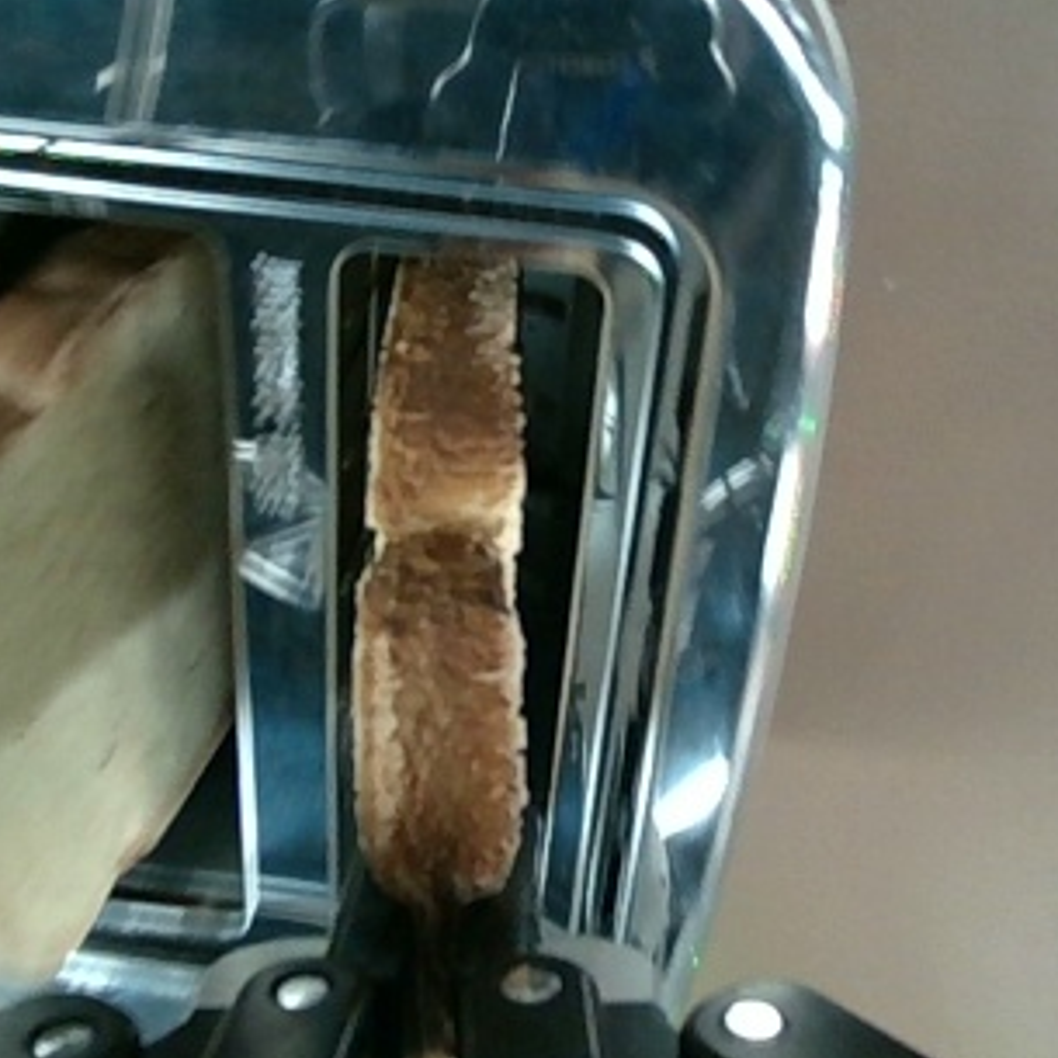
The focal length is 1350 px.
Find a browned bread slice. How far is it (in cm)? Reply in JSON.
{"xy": [442, 640], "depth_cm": 12.8}
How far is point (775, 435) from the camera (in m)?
0.188
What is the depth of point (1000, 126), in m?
0.344
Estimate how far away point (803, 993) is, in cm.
11.3
